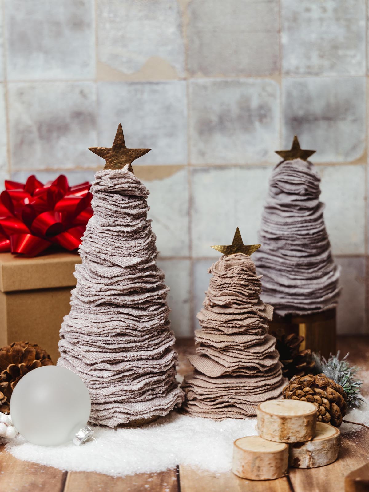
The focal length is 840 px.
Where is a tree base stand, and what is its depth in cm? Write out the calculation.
Position in the image: (310, 330)
Edges: (269, 321), (335, 336)
Span in the image = sqrt((335 - 269)**2 + (336 - 321)**2) = 68 px
True span ~ 8.4 cm
Depth = focal length * true span / span in the image = 840 * 8.4 / 68 = 103.8 cm
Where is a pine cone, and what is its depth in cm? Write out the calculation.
Position in the image: (319, 396)
Edges: (291, 379), (345, 412)
Span in the image = sqrt((345 - 291)**2 + (412 - 379)**2) = 63 px
True span ~ 6.4 cm
Depth = focal length * true span / span in the image = 840 * 6.4 / 63 = 85.3 cm
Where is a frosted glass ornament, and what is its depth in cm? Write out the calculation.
Position in the image: (51, 407)
Edges: (20, 380), (88, 437)
Span in the image = sqrt((88 - 20)**2 + (437 - 380)**2) = 89 px
True span ~ 8.5 cm
Depth = focal length * true span / span in the image = 840 * 8.5 / 89 = 80.2 cm
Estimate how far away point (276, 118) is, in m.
1.216
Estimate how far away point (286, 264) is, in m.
1.041
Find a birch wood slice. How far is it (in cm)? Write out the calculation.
Position in the image: (287, 420)
Edges: (257, 418), (316, 422)
Span in the image = sqrt((316 - 257)**2 + (422 - 418)**2) = 59 px
True span ~ 5.4 cm
Depth = focal length * true span / span in the image = 840 * 5.4 / 59 = 76.9 cm
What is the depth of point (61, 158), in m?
1.217
